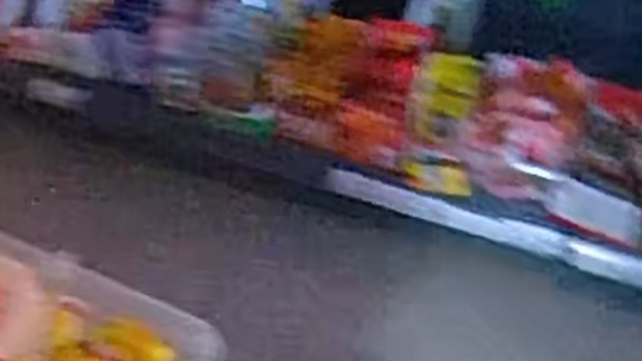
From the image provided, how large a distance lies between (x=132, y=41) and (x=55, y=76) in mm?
151

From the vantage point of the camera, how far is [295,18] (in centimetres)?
166.6

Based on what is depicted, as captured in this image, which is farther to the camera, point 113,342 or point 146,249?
point 146,249

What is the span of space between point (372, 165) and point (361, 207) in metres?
0.069

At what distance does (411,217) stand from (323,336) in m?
0.227

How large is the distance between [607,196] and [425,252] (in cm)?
30.4

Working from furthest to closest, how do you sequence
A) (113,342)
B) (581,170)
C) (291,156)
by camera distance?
1. (291,156)
2. (581,170)
3. (113,342)

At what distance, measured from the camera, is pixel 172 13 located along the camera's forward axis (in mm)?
1735

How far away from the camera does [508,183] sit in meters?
1.553

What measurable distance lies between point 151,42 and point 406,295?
577mm

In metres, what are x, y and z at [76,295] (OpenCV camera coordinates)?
(-0.165, 0.077, 0.749)

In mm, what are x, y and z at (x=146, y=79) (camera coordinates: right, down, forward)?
(-282, -165, 1755)

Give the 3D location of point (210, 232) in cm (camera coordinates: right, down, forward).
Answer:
(-17.5, 8.3, 174.0)

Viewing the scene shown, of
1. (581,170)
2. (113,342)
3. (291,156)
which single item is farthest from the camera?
(291,156)

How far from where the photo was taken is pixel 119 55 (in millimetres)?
1768

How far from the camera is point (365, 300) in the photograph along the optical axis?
166.8 centimetres

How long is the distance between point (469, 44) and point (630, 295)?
0.479m

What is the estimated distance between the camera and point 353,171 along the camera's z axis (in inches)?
65.83

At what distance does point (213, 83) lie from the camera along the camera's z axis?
67.23 inches

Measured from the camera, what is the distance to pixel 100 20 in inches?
70.18

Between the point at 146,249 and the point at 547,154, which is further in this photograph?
the point at 146,249

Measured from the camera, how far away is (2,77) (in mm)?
1812

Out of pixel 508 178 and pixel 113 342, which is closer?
pixel 113 342
